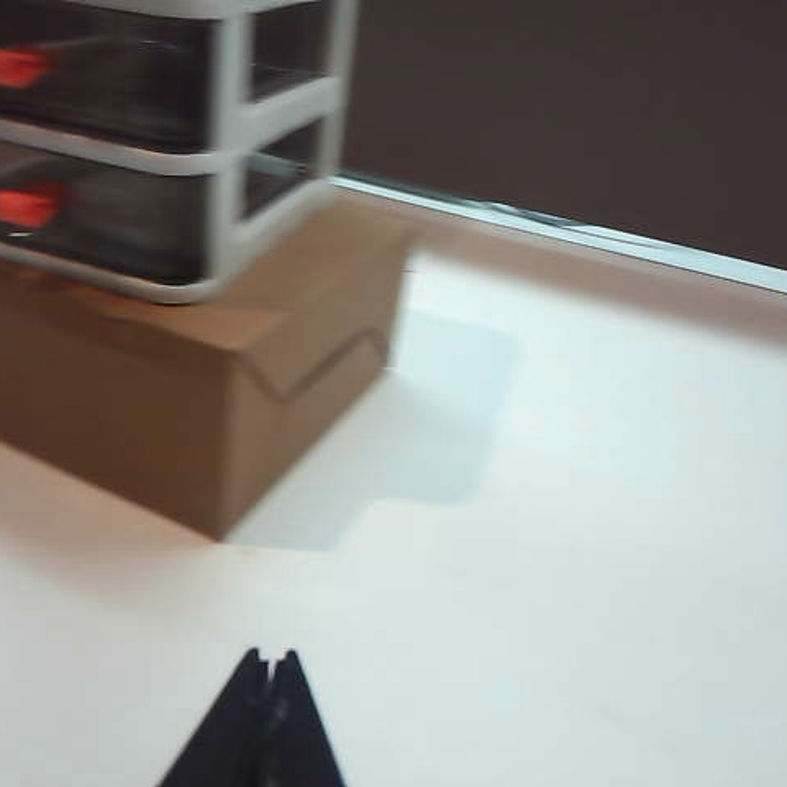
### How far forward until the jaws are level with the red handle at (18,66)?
Around 8.6 in

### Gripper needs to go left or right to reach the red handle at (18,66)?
Left

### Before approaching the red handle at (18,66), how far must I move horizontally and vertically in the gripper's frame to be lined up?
Left by 4.3 in and up by 1.6 in

